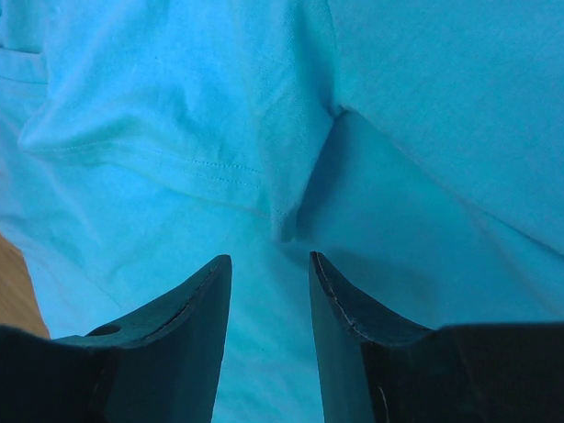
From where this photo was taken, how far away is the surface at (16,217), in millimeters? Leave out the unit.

246

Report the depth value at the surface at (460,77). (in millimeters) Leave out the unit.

108

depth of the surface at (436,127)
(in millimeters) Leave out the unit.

114

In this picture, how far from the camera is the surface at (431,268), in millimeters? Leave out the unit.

136

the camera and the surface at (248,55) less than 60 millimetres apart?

no

